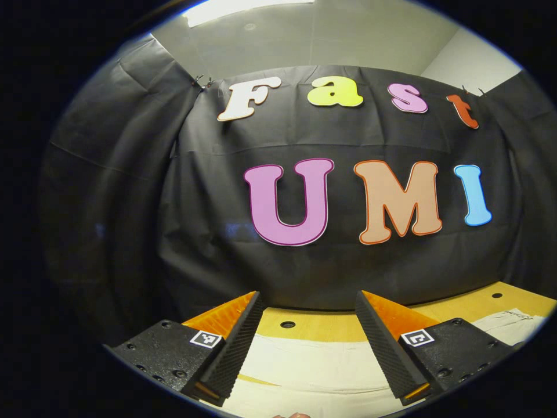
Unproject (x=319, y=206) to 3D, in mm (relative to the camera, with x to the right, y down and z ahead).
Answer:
(128, -7, 563)

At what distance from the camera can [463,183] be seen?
427mm

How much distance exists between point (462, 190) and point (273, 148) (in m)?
0.733

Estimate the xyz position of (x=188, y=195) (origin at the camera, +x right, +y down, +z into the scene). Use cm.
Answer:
(-36.7, -6.0, 68.6)

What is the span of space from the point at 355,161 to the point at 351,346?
25.22 inches

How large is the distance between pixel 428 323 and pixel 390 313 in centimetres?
3.0

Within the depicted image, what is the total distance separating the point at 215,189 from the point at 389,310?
0.663 metres

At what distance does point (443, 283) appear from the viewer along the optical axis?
414 millimetres

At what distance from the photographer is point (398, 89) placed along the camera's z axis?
0.516 meters

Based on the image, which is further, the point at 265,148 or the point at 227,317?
the point at 265,148

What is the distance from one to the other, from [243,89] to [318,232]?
0.788 m

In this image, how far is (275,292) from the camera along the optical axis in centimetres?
61.9

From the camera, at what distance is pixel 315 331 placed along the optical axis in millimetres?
464

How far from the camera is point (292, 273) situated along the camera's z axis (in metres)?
0.593

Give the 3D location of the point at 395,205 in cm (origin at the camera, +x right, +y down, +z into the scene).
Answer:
(37.2, -1.6, 50.6)

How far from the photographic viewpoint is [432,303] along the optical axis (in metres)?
0.429

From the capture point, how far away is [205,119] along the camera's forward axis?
71.2 cm

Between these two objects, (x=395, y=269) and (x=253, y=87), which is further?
(x=253, y=87)

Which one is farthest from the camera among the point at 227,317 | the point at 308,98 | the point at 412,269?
the point at 308,98

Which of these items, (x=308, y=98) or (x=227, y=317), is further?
(x=308, y=98)

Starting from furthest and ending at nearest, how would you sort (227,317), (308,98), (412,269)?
(308,98), (412,269), (227,317)

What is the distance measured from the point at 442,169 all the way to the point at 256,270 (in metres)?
0.804

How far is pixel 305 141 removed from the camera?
1.926ft
